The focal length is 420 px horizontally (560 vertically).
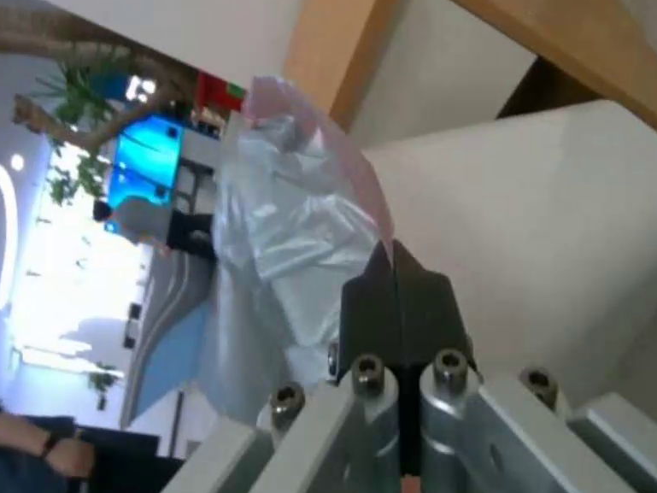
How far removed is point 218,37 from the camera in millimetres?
777

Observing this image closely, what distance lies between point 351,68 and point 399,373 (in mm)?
331

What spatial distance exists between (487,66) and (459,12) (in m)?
0.060

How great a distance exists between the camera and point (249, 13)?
747 millimetres

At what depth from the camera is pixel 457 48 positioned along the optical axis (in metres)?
0.388

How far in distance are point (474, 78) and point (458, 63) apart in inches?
0.96

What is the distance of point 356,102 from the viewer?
0.416 m

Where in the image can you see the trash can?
(548,232)

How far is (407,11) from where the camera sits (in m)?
0.363

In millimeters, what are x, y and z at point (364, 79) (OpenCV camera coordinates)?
(36, -123, 400)

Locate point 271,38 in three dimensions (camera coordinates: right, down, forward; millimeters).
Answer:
(-106, -293, 776)

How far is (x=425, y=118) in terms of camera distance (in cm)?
43.9

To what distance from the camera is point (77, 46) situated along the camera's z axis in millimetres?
1135

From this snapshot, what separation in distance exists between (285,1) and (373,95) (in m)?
0.400

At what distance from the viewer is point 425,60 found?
0.394 metres
